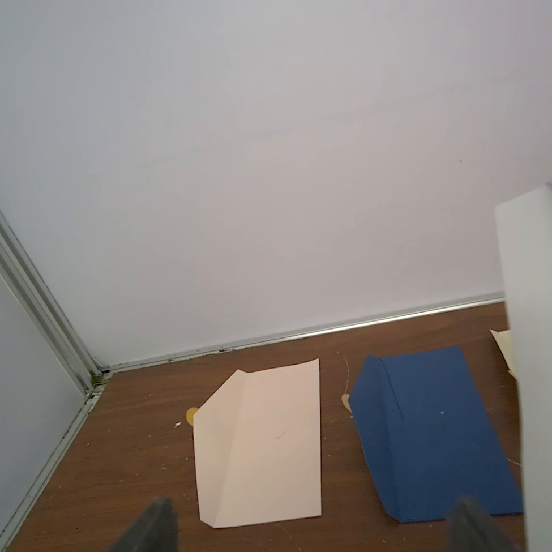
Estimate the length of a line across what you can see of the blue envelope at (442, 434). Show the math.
Real span ~ 14.2 cm
Edge pixels: (367, 463), (488, 417)
Apparent span = sqrt((488 - 367)**2 + (463 - 417)**2) = 129 px
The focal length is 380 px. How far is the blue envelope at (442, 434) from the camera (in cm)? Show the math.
Distance = focal length * real span / apparent span = 380 * 14.2 / 129 = 41.8 cm
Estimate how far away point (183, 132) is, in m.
0.510
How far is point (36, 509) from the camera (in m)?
0.453
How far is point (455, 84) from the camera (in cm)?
46.7
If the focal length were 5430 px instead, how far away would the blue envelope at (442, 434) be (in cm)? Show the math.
Distance = focal length * real span / apparent span = 5430 * 14.2 / 129 = 597.7 cm
